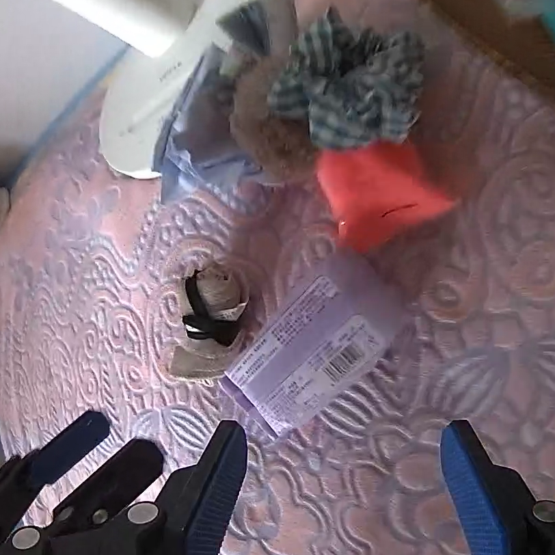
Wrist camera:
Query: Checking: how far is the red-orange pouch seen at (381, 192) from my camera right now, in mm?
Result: 157 mm
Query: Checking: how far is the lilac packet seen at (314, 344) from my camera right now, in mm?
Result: 165 mm
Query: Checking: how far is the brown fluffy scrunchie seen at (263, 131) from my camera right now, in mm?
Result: 143 mm
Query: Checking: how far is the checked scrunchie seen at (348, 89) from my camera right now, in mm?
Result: 125 mm
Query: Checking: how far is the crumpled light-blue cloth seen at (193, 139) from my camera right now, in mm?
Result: 165 mm
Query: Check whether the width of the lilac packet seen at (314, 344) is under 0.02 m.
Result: no
